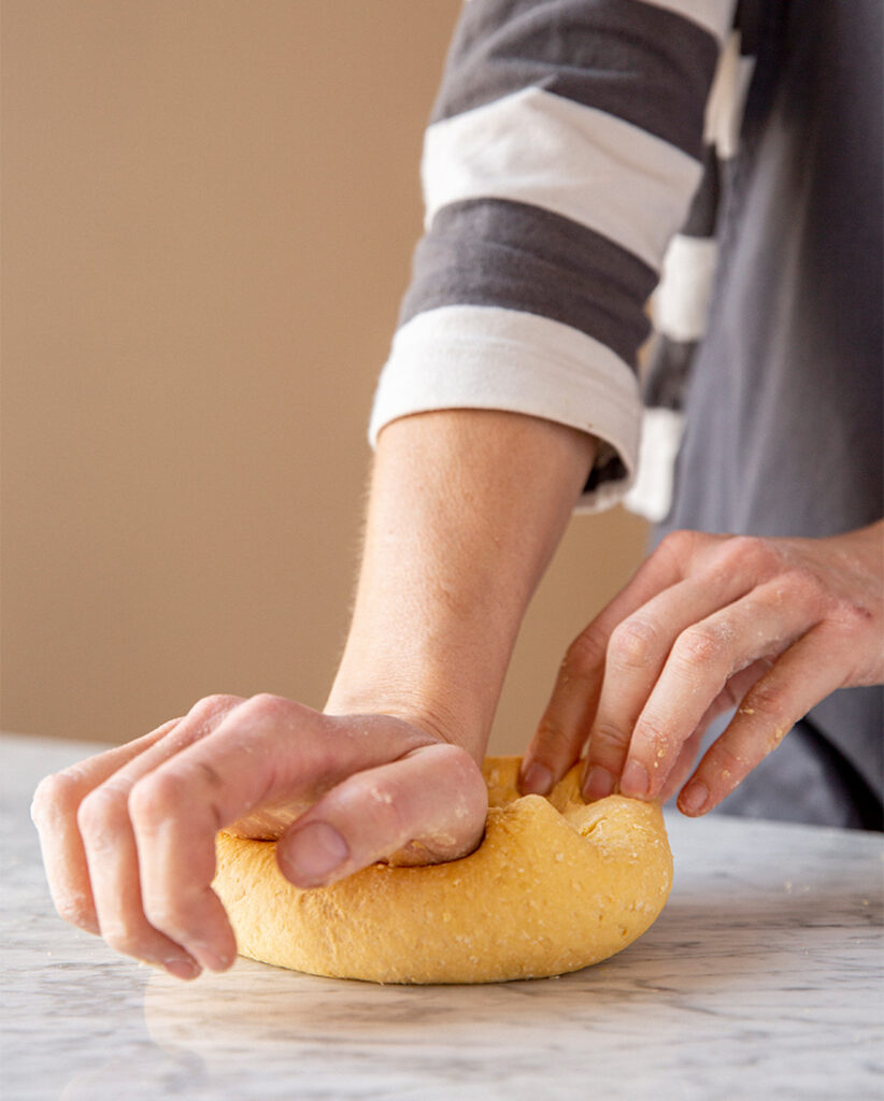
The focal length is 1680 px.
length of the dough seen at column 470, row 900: 17.5 centimetres.
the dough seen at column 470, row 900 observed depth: 66.4 centimetres.
